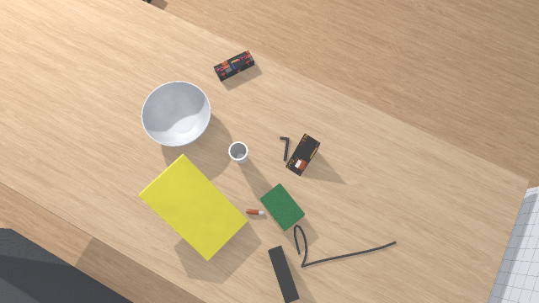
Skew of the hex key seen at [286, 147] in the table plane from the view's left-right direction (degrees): 82
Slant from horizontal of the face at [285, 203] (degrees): 0
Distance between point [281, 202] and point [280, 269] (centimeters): 17
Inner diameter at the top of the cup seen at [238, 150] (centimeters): 4
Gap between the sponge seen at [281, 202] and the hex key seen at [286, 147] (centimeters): 7
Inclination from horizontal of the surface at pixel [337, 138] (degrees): 0
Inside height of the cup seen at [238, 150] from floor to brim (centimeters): 7
